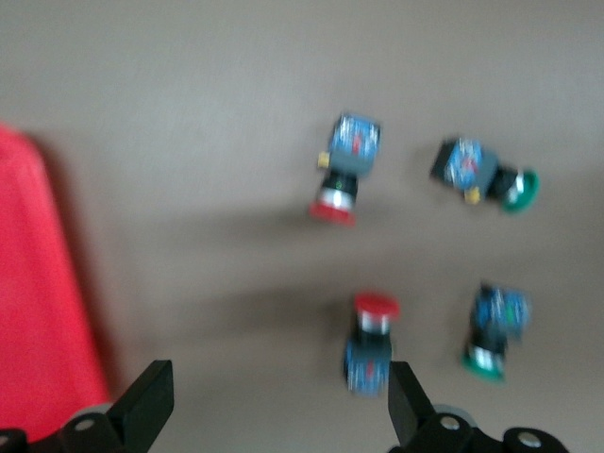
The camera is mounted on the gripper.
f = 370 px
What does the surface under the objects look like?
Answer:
It is a plain, smooth grey surface.
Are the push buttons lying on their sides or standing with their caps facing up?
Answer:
They are lying on their sides.
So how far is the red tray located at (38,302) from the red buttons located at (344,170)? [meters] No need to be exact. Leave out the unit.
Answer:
0.26
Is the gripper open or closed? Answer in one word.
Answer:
Open
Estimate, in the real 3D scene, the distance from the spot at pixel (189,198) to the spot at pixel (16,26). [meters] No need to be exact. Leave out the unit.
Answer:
0.17
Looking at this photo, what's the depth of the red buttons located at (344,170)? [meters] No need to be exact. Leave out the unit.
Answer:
0.27
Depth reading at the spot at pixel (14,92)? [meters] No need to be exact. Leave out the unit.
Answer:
0.26
